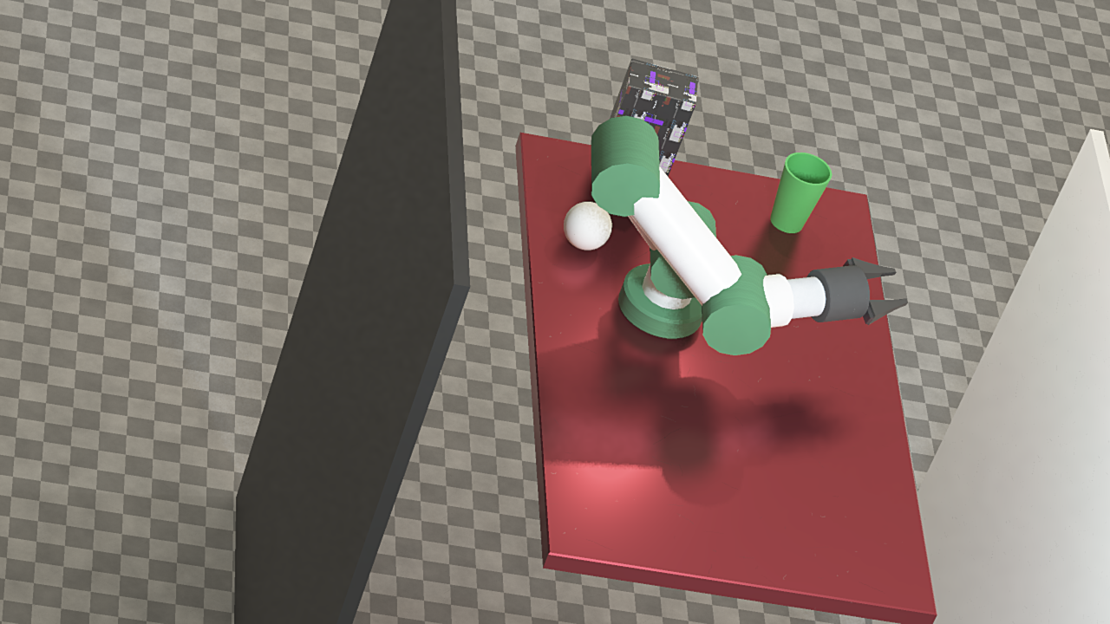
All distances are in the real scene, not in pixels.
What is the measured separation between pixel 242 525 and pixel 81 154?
0.905 meters

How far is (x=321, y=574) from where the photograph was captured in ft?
16.809

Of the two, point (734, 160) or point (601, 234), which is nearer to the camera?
point (601, 234)

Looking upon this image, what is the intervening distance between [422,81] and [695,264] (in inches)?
17.56

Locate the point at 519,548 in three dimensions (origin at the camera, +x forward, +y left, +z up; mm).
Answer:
(6082, 57, -373)

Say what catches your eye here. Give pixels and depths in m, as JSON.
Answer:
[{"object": "ball", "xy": [587, 225], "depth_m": 5.308}]

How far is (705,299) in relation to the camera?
513.9 cm

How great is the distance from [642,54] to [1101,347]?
191.3 cm

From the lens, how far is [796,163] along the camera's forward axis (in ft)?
18.003

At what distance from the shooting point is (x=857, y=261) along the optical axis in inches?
207.12

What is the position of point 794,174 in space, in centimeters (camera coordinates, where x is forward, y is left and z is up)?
(550.0, -34.2, 19.6)

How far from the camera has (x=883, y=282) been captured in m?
6.822

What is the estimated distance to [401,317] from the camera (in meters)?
4.858

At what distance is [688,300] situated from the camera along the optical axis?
5.266m

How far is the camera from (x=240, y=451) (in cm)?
607.1

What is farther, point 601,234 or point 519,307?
point 519,307

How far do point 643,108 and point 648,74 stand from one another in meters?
0.049

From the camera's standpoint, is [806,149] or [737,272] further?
[806,149]
